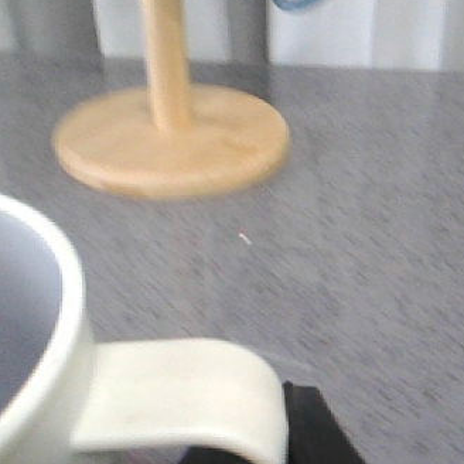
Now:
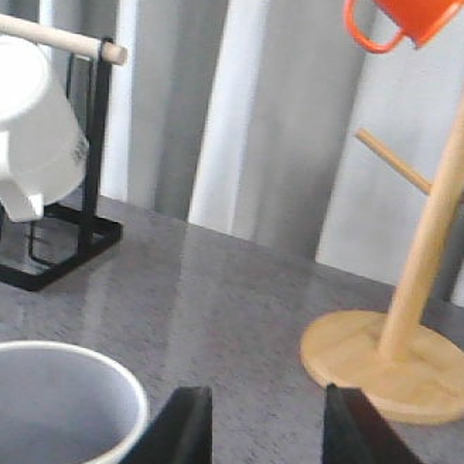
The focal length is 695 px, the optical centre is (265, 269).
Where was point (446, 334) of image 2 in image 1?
[257, 93]
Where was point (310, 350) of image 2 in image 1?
[64, 144]
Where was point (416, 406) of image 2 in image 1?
[199, 173]
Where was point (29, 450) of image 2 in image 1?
out of view
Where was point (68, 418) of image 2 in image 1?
out of view
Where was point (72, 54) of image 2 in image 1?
out of view
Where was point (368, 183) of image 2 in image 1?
out of view
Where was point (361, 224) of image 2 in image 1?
out of view
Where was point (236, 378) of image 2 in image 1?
out of view
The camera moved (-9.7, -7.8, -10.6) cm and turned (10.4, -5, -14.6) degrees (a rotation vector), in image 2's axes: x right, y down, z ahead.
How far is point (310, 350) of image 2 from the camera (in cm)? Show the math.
Same point in image 1: (64, 144)
Lens distortion: small
With the camera's turn undone = (64, 144) rotated by (-10.4, 5, 14.6) degrees = (152, 234)
Disparity in x = 152 − 310 = -158 px
Pixels from centre = 152 − 265 = -113 px
Depth = (focal length × move right − pixels from centre × move ahead) / disparity = (695 × (-9.7) − (-113) × (-10.6)) / (-158) = (-6741.5 − 1197.8) / (-158) = -7939.3 / (-158) = 50.2 cm
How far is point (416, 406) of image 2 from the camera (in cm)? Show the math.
Same point in image 1: (199, 173)
Lens distortion: small
With the camera's turn undone = (199, 173) rotated by (-10.4, 5, 14.6) degrees = (270, 293)
Disparity in x = 270 − 416 = -146 px
Pixels from centre = 270 − 265 = 5 px
Depth = (focal length × move right − pixels from centre × move ahead) / disparity = (695 × (-9.7) − 5 × (-10.6)) / (-146) = (-6741.5 − (-53)) / (-146) = -6688.5 / (-146) = 45.8 cm
